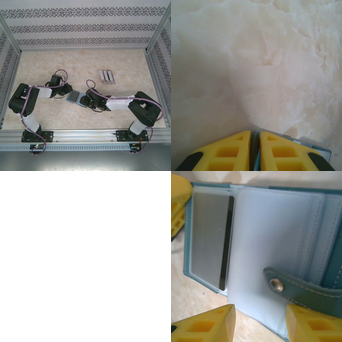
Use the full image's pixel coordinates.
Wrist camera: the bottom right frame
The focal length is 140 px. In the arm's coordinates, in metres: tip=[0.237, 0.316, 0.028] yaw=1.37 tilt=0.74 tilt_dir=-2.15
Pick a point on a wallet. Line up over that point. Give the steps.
Wallet: at (270, 224)
Spot straight below the gripper: (268, 306)
Gap right in the picture: about 0.003 m
Gap up in the picture: about 0.057 m
Picture right, in the arm's axes = (cos(yaw), sin(yaw)) = (cos(1.37), sin(1.37)) = (0.199, 0.980)
Picture up, in the arm's axes = (-sin(yaw), cos(yaw)) = (-0.980, 0.199)
Move = gap right * picture right + gap up * picture up = 0.003 * (0.199, 0.980) + 0.057 * (-0.980, 0.199) = (-0.055, 0.014) m
Goal = tip + move = (0.237, 0.316) + (-0.055, 0.014) = (0.182, 0.330) m
Length of the move = sqrt((-0.055)^2 + 0.014^2) = 0.057 m
Lined up before the move (within 0.02 m)? 0.057 >= 0.02, so no
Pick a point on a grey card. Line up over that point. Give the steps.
Grey card: at (210, 238)
Spot straight below the gripper: (268, 306)
Gap right in the picture: about -0.067 m
Gap up in the picture: about 0.045 m
Picture right, in the arm's axes = (cos(yaw), sin(yaw)) = (cos(1.37), sin(1.37)) = (0.199, 0.980)
Picture up, in the arm's axes = (-sin(yaw), cos(yaw)) = (-0.980, 0.199)
Move = gap right * picture right + gap up * picture up = -0.067 * (0.199, 0.980) + 0.045 * (-0.980, 0.199) = (-0.057, -0.057) m
Goal = tip + move = (0.237, 0.316) + (-0.057, -0.057) = (0.180, 0.259) m
Length of the move = sqrt((-0.057)^2 + (-0.057)^2) = 0.081 m
Lined up before the move (within 0.02 m)? 0.081 >= 0.02, so no
